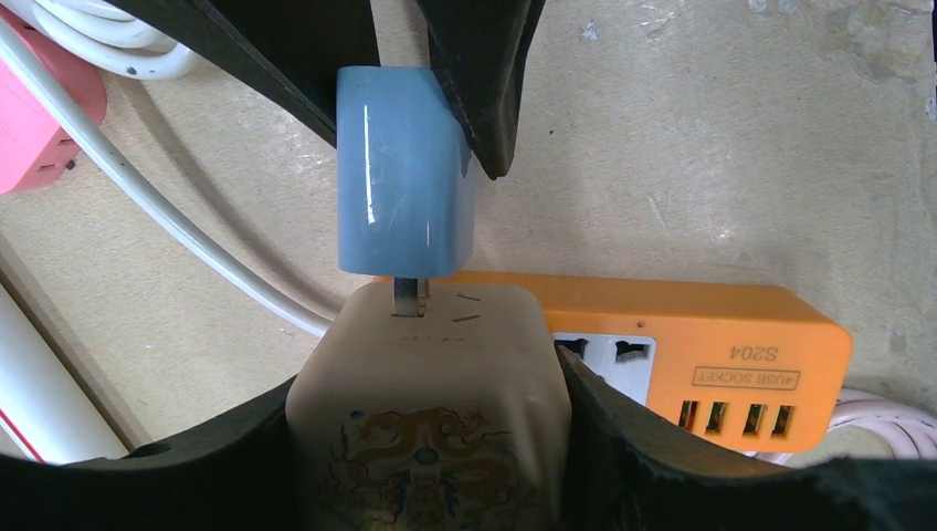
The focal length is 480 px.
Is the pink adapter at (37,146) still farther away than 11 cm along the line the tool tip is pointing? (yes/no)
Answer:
no
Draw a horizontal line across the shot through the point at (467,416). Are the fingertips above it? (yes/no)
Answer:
yes
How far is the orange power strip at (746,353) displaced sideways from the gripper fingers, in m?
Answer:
right: 0.093 m
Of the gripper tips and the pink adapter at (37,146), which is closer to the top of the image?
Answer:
the pink adapter at (37,146)
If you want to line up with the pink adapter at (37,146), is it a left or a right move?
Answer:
left
